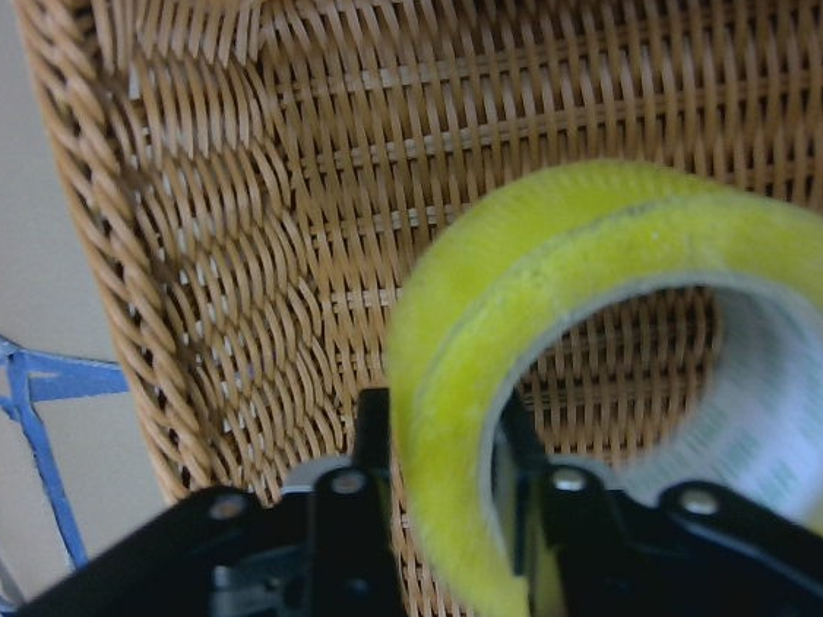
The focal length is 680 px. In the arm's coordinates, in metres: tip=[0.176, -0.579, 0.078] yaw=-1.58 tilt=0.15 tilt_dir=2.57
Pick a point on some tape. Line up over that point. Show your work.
Tape: at (579, 237)
Spot straight below the gripper: (441, 429)
Gap right in the image: about 0.028 m
Gap up in the image: about 0.048 m
Image right, in the arm's axes = (cos(yaw), sin(yaw)) = (cos(-1.58), sin(-1.58)) = (-0.009, -1.000)
Image up, in the arm's axes = (-sin(yaw), cos(yaw)) = (1.000, -0.009)
Move = gap right * image right + gap up * image up = 0.028 * (-0.009, -1.000) + 0.048 * (1.000, -0.009) = (0.048, -0.028) m
Target = tip + move = (0.176, -0.579) + (0.048, -0.028) = (0.224, -0.607) m
Distance to move = sqrt(0.048^2 + (-0.028)^2) = 0.056 m
Already lined up (within 0.02 m)? 0.056 >= 0.02, so no
